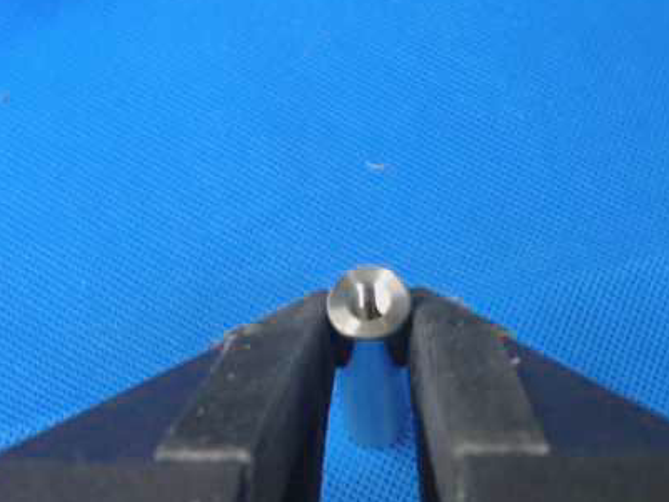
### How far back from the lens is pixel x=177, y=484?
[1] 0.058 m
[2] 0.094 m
[2]

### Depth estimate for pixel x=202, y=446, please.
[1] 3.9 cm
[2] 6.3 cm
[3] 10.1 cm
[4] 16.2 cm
[3]

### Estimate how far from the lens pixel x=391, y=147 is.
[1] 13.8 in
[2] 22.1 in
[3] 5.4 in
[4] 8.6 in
[4]

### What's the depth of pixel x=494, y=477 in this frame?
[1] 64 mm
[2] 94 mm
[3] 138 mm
[2]

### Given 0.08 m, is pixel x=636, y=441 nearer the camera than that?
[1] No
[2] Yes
[1]

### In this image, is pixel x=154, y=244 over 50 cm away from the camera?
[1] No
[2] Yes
[1]

